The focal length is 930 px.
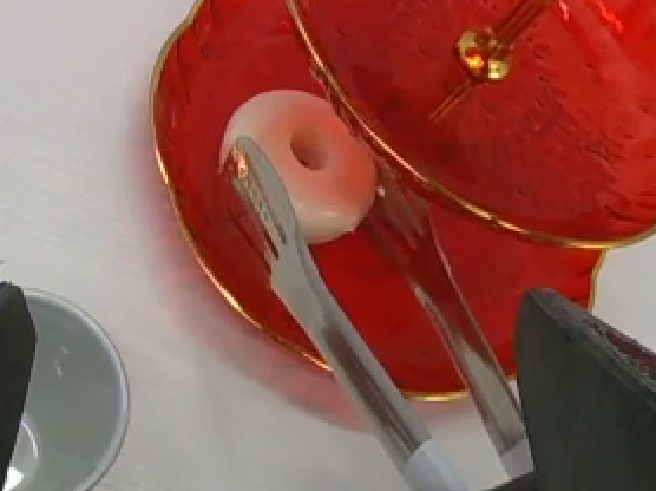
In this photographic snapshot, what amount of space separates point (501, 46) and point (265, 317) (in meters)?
0.14

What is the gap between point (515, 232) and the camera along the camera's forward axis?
0.986ft

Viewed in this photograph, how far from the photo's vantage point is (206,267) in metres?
0.38

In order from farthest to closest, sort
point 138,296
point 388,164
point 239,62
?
point 239,62 → point 138,296 → point 388,164

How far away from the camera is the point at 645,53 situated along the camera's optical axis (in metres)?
0.38

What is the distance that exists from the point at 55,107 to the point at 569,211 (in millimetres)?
229

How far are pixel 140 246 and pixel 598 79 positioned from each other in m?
0.20

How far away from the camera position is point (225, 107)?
1.374 ft

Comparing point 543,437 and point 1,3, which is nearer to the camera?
point 543,437

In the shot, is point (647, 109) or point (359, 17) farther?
point (647, 109)

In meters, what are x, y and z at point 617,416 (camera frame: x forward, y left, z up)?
(0.103, -0.032, -0.019)

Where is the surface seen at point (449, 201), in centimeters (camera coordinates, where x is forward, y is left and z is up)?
(29.4, -3.8, 1.4)

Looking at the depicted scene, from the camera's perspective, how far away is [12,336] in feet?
0.46

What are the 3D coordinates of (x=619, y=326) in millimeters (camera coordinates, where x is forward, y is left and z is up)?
(495, -154, -43)

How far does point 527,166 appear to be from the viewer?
341 mm

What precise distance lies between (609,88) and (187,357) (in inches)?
8.15

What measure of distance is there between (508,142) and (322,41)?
86 mm

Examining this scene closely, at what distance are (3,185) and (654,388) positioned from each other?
0.34m

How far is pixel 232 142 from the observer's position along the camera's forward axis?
394mm

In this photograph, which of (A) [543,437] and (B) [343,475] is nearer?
(A) [543,437]

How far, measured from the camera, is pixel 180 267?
405mm

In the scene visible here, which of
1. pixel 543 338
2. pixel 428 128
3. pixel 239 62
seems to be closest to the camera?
pixel 543 338

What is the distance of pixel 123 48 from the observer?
43.6 cm
